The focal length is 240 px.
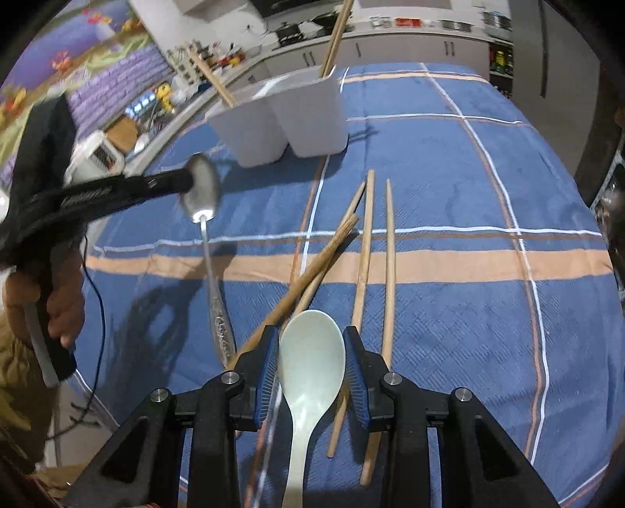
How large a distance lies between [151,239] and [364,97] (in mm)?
398

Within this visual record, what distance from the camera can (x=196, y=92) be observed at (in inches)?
46.17

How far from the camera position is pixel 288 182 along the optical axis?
246 millimetres

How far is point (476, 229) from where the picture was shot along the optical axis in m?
0.153

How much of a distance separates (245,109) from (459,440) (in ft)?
0.947

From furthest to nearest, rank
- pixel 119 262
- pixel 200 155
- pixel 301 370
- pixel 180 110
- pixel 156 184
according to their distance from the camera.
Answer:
pixel 180 110
pixel 119 262
pixel 200 155
pixel 156 184
pixel 301 370

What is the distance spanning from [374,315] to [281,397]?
8.3cm

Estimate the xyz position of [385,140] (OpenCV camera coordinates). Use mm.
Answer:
(88, -149, 236)

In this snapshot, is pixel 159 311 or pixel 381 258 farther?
pixel 159 311

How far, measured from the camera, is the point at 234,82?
1.177 meters

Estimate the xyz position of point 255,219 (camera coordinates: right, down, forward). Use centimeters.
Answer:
(-5.4, -5.1, 23.4)

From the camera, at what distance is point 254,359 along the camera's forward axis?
9.1 cm

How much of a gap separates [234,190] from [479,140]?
304 mm

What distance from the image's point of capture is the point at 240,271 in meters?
0.207

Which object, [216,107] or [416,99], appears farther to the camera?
[416,99]

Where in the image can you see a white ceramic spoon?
[311,364]

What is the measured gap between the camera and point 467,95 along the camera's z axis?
250mm

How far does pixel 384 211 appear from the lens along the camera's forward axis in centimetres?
18.9
